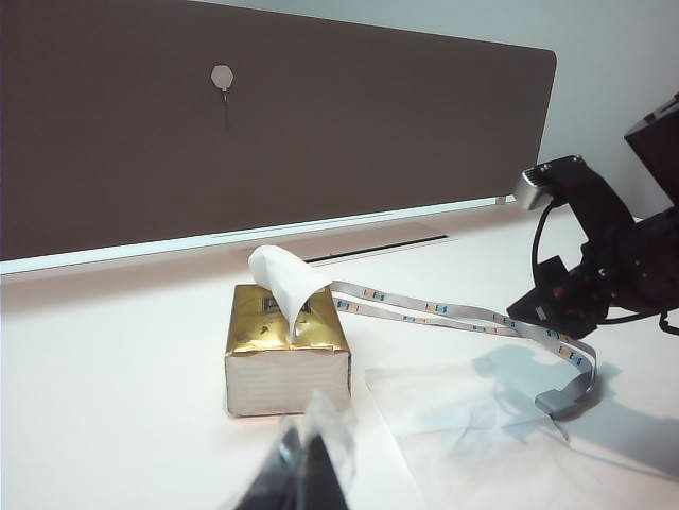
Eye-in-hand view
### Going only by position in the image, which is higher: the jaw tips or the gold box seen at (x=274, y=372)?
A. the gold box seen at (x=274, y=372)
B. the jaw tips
A. the gold box seen at (x=274, y=372)

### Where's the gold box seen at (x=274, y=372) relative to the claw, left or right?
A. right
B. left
B. left

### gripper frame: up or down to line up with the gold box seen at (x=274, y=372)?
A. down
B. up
A. down

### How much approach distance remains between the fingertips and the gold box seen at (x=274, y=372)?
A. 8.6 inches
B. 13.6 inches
A. 8.6 inches

